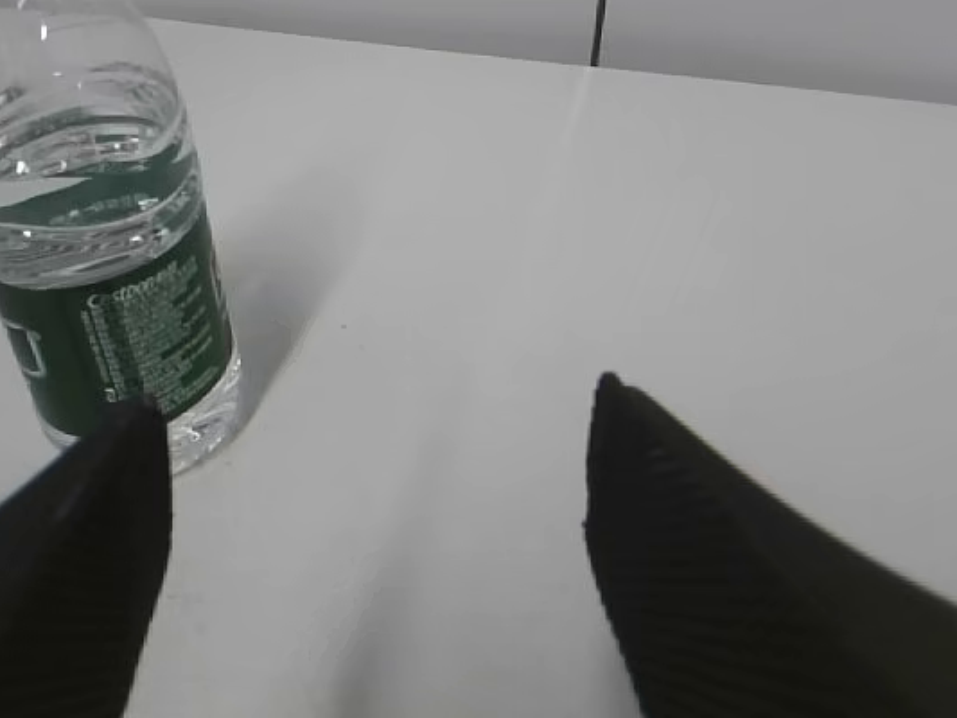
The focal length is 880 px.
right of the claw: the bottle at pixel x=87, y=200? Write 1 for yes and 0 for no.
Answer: 0
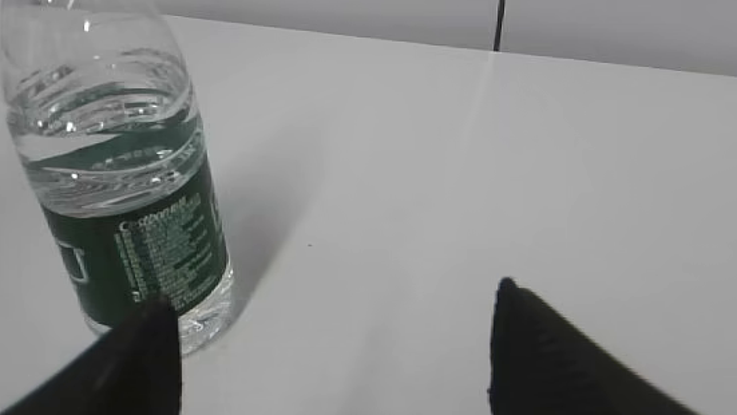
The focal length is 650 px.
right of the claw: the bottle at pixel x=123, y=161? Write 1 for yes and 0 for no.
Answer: 0
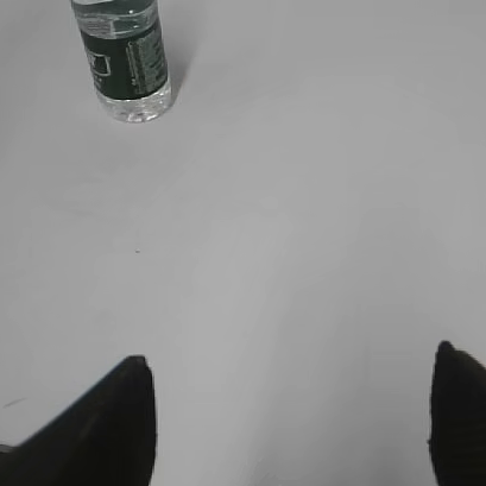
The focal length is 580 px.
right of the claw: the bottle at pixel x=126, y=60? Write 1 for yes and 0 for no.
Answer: 0
